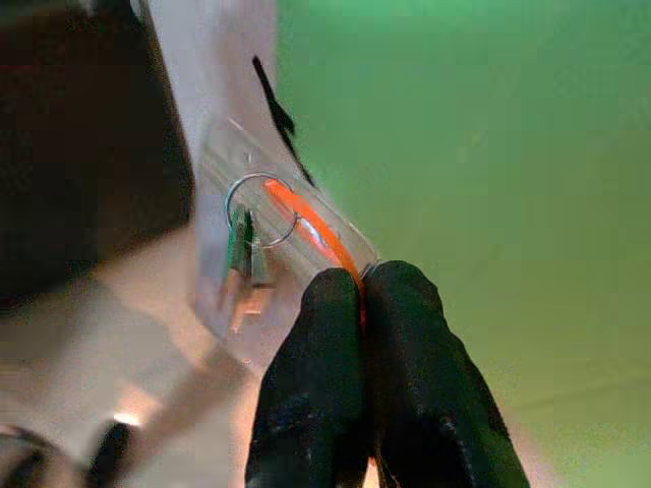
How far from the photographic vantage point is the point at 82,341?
0.83 meters

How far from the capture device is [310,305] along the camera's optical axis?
0.262 feet

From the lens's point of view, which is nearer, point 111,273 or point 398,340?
point 398,340

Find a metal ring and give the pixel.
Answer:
[258,211]

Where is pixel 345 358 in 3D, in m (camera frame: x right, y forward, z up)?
(0.003, 0.066, -0.019)

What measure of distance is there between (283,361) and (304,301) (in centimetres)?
1.9

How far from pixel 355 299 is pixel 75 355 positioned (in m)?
0.92

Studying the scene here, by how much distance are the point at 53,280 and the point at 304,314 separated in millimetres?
885

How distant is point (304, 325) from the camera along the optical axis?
0.242 ft

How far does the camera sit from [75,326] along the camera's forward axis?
827mm

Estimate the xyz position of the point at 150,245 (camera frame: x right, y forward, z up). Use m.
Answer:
(-0.341, 0.803, -0.009)

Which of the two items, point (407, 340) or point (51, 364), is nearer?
point (407, 340)

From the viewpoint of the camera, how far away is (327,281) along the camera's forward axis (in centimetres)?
9.0

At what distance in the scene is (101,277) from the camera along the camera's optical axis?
82.3 centimetres

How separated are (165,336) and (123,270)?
0.503 ft

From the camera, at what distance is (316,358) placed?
0.07 meters

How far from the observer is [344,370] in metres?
0.06
